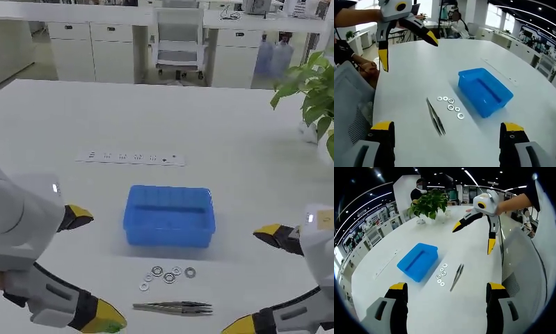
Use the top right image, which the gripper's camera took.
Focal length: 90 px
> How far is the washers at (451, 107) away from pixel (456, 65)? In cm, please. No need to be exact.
24 cm
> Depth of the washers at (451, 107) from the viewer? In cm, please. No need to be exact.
26 cm
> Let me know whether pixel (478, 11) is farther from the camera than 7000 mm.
No
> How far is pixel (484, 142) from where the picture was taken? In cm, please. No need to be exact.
18 cm
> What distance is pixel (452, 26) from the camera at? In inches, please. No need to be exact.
83 in
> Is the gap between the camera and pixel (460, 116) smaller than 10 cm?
No
